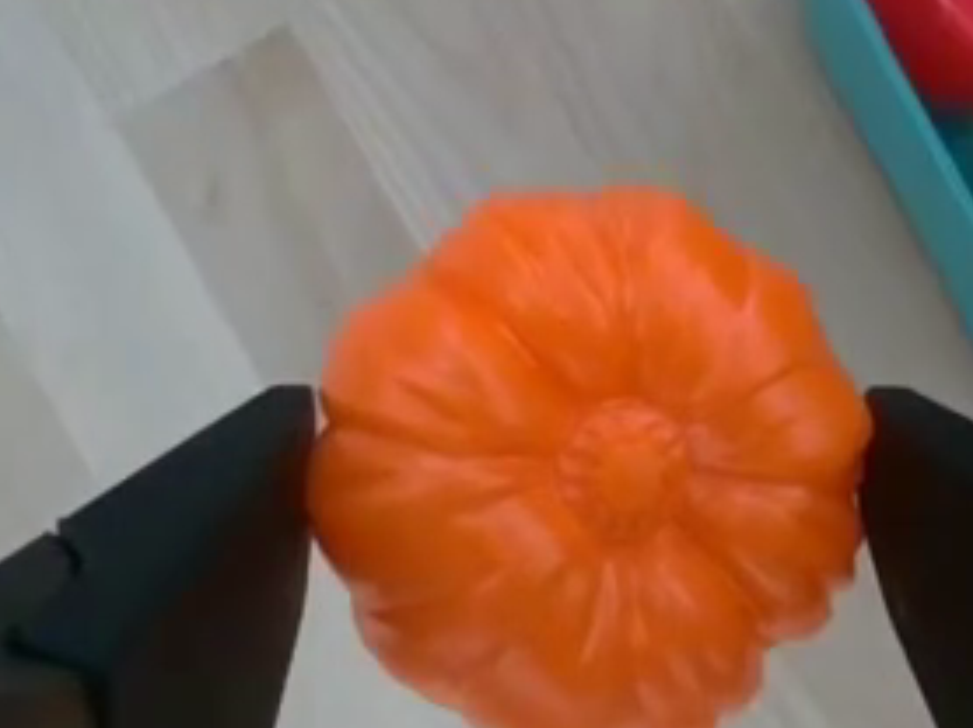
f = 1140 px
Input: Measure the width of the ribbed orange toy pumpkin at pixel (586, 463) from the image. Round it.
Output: 5 centimetres
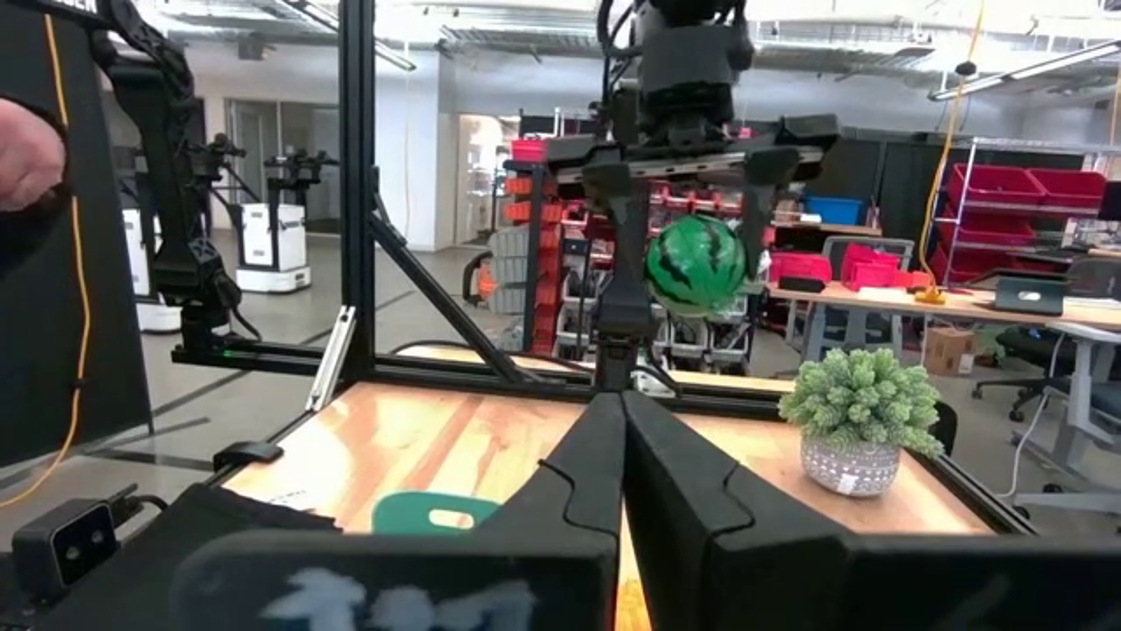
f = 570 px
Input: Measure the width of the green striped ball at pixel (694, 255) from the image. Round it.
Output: 6 centimetres
